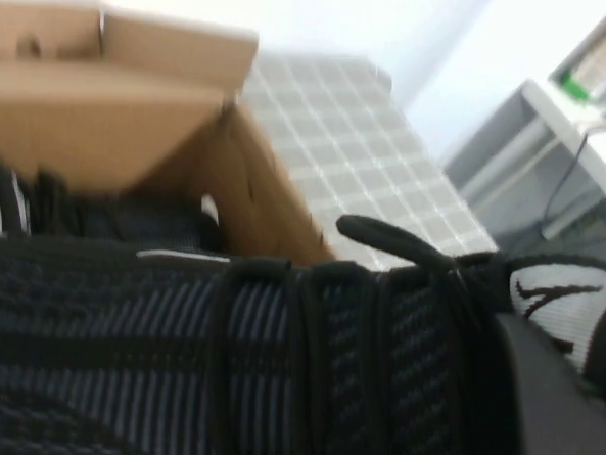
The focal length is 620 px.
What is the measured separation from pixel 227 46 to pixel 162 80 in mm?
58

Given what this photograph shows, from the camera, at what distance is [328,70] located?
0.791 metres

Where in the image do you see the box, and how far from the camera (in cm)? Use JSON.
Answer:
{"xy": [113, 108], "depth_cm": 37.8}

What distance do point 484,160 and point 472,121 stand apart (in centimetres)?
20.7

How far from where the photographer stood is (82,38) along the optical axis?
1.783 ft

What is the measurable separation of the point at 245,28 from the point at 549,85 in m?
0.698

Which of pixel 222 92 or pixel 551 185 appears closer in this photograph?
pixel 222 92

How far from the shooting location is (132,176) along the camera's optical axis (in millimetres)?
445

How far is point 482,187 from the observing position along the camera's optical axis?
1.317 m

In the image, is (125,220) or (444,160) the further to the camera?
(444,160)

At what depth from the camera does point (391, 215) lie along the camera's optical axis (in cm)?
66.4

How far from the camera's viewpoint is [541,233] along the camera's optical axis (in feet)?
5.131

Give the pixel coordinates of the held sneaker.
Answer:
(236, 353)

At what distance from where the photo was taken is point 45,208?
1.083 feet

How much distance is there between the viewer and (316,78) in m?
0.763

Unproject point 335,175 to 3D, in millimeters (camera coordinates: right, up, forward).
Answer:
(35, 56, 659)

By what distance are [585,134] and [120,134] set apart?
0.918 metres

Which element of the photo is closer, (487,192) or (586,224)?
(487,192)

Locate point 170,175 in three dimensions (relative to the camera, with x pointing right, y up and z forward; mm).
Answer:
(-100, 39, 467)
